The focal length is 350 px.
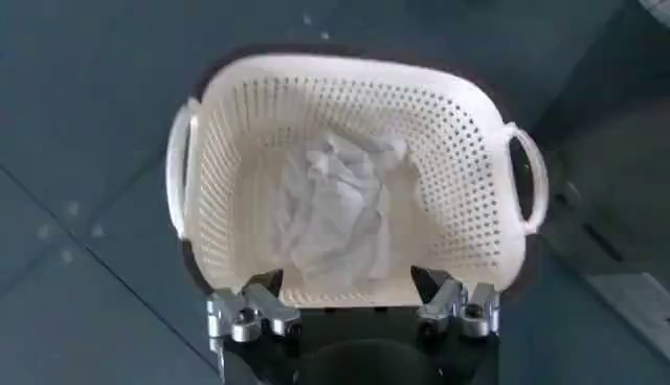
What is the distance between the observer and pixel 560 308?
61.6 cm

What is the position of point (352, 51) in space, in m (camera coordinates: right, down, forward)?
(0.024, -0.176, 0.429)

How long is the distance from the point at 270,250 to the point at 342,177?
155mm

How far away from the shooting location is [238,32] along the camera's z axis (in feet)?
2.150

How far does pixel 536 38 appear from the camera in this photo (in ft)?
2.611

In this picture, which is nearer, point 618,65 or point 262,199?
point 262,199

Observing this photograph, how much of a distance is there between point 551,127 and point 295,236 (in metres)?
0.585

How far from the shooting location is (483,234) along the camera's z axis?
0.450 m

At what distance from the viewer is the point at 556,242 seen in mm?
642

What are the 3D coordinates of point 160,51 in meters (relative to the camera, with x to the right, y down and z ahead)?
(-0.309, -0.254, 0.616)

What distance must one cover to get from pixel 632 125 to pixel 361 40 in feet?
1.568

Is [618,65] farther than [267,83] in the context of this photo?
Yes

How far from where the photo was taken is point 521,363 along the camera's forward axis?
57.5 cm

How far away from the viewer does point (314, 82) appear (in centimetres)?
46.2

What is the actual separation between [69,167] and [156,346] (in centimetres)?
30.6

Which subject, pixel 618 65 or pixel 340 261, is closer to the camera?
pixel 340 261

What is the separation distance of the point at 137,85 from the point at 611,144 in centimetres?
76.0

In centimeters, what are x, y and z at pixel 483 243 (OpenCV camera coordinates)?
(19.6, 6.6, 44.8)

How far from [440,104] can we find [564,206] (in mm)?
310

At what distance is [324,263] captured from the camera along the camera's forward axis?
0.505 metres

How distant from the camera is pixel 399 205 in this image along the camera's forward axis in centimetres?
56.2
